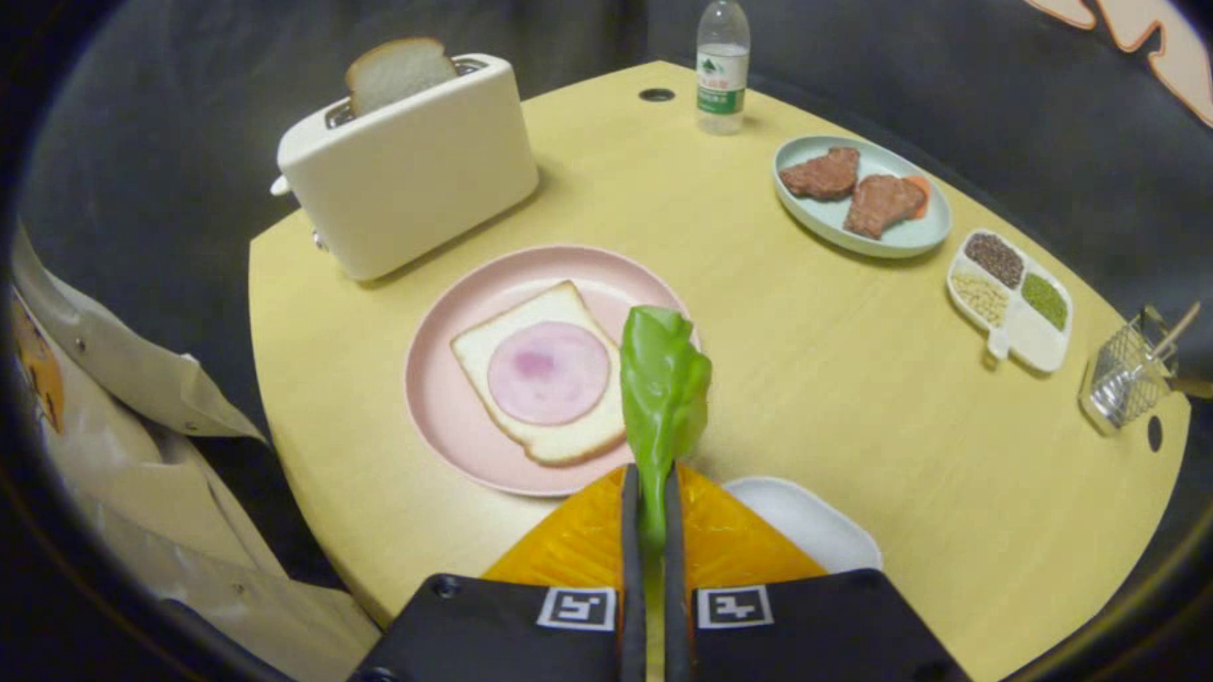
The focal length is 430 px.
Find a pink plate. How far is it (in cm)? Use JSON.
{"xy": [435, 393], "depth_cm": 27.6}
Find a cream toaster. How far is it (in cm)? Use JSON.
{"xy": [412, 169], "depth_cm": 30.5}
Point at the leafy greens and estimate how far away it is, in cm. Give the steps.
Pixel: (661, 393)
Edges: (625, 429), (702, 429)
Apparent span = 702 - 625 = 77 px
True span ≈ 2.8 cm
Distance from the camera = focal length * true span / apparent span = 430 * 2.8 / 77 = 15.6 cm
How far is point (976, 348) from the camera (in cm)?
31.8
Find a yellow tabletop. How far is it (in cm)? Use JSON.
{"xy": [834, 393], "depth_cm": 30.7}
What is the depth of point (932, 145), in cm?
52.4
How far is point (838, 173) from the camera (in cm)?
44.1
